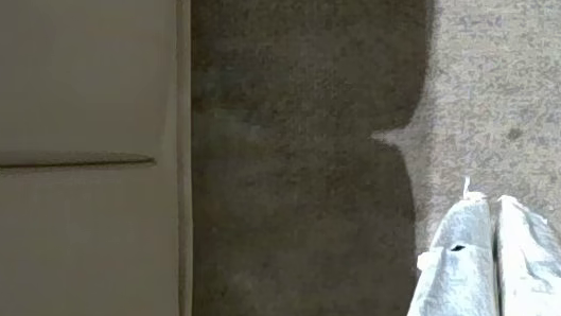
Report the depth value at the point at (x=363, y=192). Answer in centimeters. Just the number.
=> 52.3
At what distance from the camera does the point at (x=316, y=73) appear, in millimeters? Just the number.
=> 531
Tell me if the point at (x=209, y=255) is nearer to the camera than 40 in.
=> Yes
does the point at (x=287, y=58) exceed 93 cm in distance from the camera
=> No
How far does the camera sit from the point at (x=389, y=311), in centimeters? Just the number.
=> 51.7
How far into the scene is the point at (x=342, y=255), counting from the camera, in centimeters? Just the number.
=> 52.6
